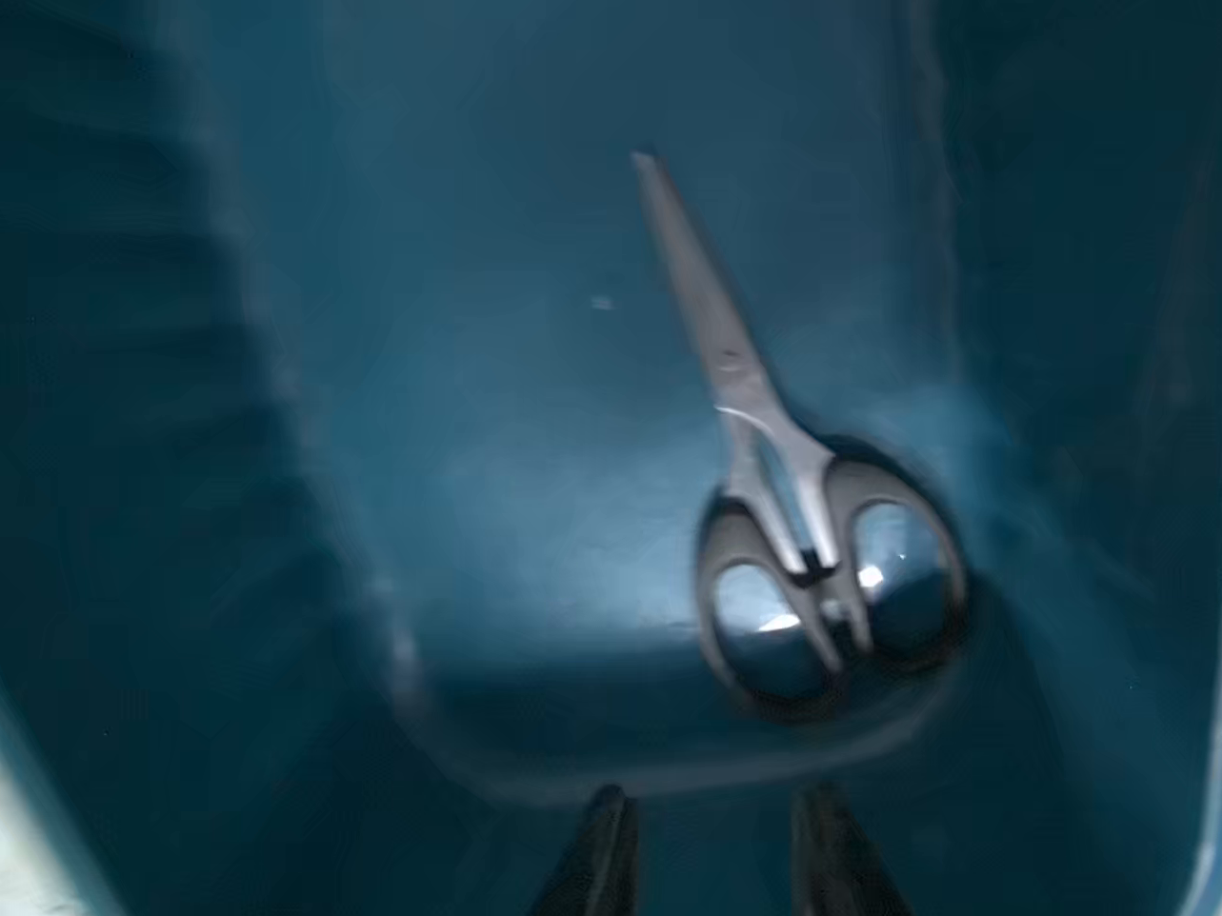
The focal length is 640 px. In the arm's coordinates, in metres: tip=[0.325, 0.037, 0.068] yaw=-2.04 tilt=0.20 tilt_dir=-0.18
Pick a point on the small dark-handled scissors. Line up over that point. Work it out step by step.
Small dark-handled scissors: at (747, 533)
Going straight down, the gripper lands at: (697, 624)
Error right in the picture: about 0.012 m
Error up in the picture: about 0.022 m
Picture right, in the arm's axes = (cos(yaw), sin(yaw)) = (cos(-2.04), sin(-2.04)) = (-0.452, -0.892)
Picture up, in the arm's axes = (-sin(yaw), cos(yaw)) = (0.892, -0.452)
Move = error right * picture right + error up * picture up = 0.012 * (-0.452, -0.892) + 0.022 * (0.892, -0.452) = (0.014, -0.021) m
Goal = tip + move = (0.325, 0.037) + (0.014, -0.021) = (0.339, 0.016) m
Distance to move = sqrt(0.014^2 + (-0.021)^2) = 0.025 m
Lined up to begin with (within 0.02 m)? 0.025 >= 0.02, so no
